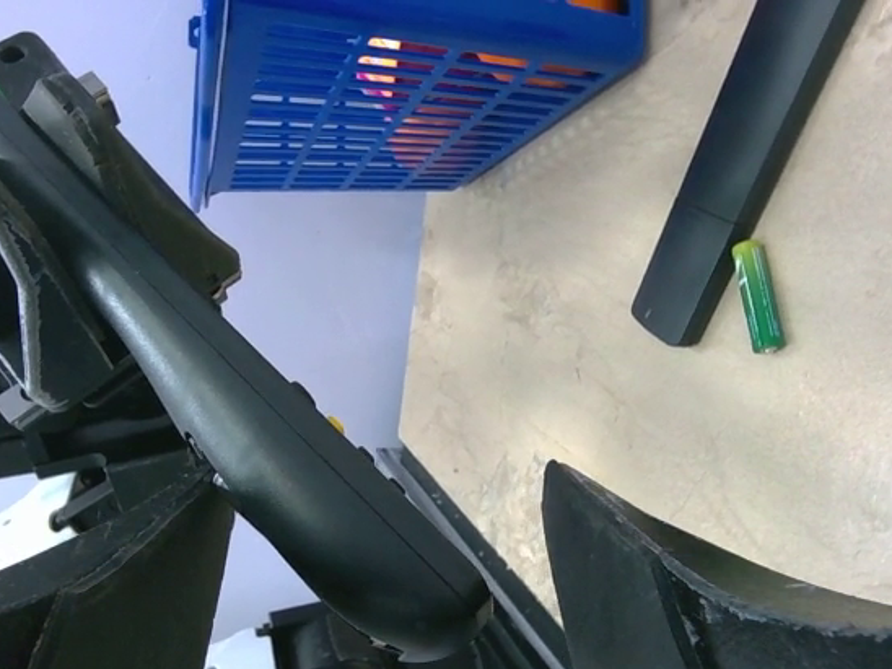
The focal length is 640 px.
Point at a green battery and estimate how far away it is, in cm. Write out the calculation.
Pixel: (749, 253)
Edges: (746, 242), (770, 352)
Apparent size = √((770 - 746)² + (352 - 242)²) = 113 px
Physical size ≈ 4.3 cm
Distance from the camera = focal length × physical size / apparent size = 640 × 4.3 / 113 = 24.4 cm
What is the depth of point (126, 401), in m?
0.274
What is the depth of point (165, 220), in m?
0.142
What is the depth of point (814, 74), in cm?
21.8
